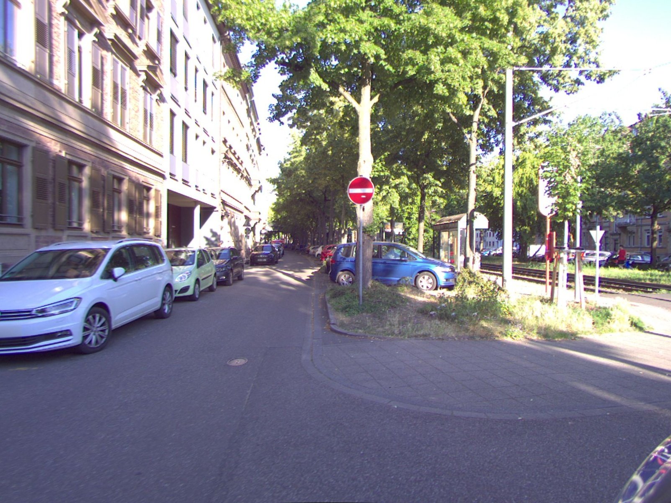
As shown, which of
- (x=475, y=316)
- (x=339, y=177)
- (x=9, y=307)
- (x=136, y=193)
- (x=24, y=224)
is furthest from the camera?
(x=339, y=177)

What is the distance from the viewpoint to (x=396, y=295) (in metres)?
9.48

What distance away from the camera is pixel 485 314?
725 cm

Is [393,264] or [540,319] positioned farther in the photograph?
[393,264]

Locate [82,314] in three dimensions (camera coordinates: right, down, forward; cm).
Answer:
(-352, 84, 575)

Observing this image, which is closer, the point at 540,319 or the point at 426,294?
the point at 540,319

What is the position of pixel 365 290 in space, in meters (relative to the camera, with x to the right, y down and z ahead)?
(0.73, 0.91, 10.07)

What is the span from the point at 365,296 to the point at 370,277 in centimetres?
434

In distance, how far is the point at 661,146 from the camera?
2776 cm

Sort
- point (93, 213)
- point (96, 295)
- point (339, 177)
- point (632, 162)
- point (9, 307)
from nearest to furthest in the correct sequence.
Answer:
point (9, 307), point (96, 295), point (93, 213), point (339, 177), point (632, 162)

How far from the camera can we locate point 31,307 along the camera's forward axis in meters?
5.42

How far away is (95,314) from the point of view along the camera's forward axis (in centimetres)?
613

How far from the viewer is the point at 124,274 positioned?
7052 millimetres

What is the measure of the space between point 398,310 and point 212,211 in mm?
24459

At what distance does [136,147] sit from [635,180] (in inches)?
1363

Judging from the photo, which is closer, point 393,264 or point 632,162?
point 393,264

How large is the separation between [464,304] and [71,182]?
11.8 m

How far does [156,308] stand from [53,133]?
6.59m

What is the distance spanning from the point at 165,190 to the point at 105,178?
5982 millimetres

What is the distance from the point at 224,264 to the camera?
51.2 ft

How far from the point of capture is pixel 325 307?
10.5m

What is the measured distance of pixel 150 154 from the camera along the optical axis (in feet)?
59.5

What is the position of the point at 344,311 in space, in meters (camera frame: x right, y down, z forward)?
(0.20, 1.25, 9.05)
